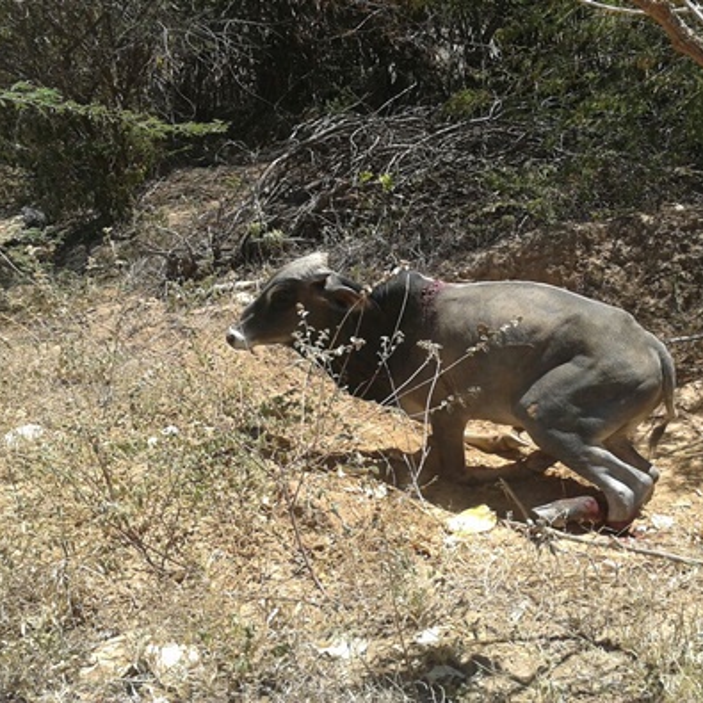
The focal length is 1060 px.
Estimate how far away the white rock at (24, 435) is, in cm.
500.4
